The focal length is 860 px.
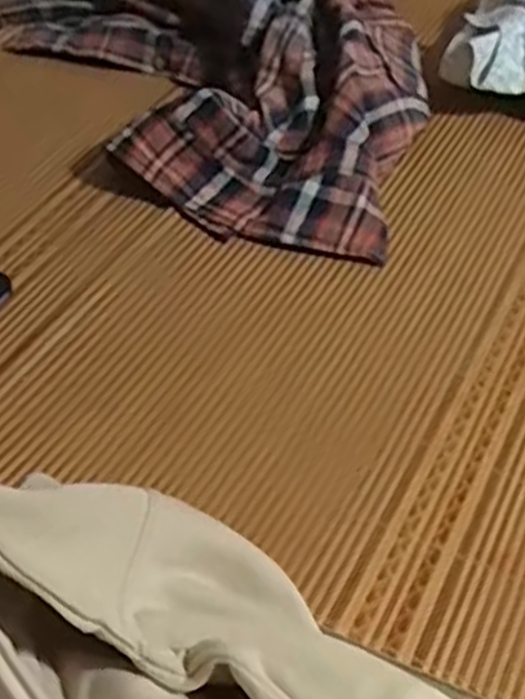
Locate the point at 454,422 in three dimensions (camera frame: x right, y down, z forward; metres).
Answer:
(0.119, 0.045, 0.526)

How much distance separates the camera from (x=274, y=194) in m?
0.673

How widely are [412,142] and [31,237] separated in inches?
12.30

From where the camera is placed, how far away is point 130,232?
2.099 ft

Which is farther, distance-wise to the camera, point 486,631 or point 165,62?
point 165,62

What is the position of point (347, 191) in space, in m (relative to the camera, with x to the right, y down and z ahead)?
(0.063, -0.115, 0.638)

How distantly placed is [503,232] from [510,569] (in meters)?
0.302

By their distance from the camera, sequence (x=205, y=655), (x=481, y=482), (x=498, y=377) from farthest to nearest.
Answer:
(x=498, y=377), (x=481, y=482), (x=205, y=655)

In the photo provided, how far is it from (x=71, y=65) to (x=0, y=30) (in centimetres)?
8.0

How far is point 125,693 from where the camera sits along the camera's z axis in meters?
0.339

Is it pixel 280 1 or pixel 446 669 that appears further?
pixel 280 1

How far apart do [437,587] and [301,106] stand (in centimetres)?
40.0

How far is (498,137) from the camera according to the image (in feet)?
2.454

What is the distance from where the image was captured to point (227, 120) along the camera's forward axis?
0.637 meters

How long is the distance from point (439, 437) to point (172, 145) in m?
0.297

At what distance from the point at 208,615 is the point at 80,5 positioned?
634 mm

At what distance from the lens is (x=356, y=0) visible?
0.802 meters

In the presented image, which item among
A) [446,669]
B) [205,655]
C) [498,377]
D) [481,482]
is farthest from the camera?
[498,377]

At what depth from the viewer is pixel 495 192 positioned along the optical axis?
699 mm

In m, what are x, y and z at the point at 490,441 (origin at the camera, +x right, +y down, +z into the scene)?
(0.140, 0.057, 0.519)

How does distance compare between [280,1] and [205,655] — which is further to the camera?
[280,1]

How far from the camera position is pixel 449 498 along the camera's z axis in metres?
0.486

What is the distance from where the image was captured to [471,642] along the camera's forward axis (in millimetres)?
419
